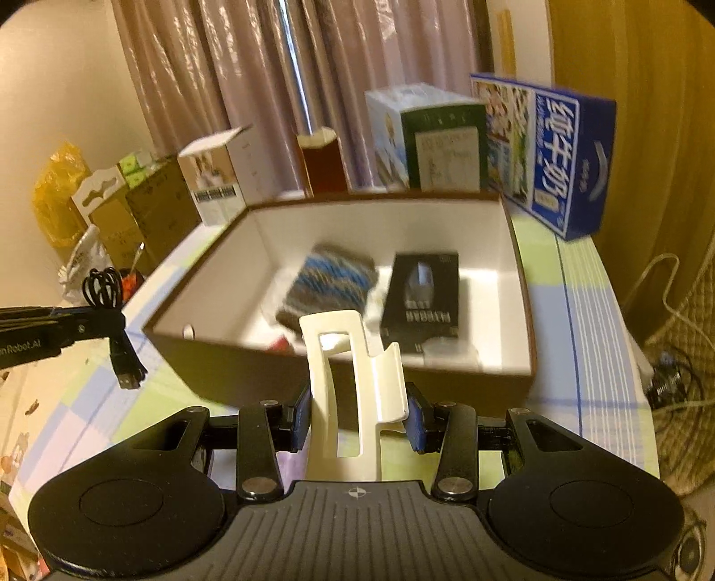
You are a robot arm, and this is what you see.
Which is farther out, the spot at pixel (394, 69) or the spot at pixel (237, 385)? spot at pixel (394, 69)
Depth estimate for the spot at pixel (110, 367), please. Measure in centimeters. Just the number. 41.8
Please tell me the depth of the spot at pixel (196, 400) as seen from the camera. Measure in centimeters. Just the number. 35.3
What is the depth value of the spot at pixel (338, 197)? Measure in centimeters. Just the number. 39.7
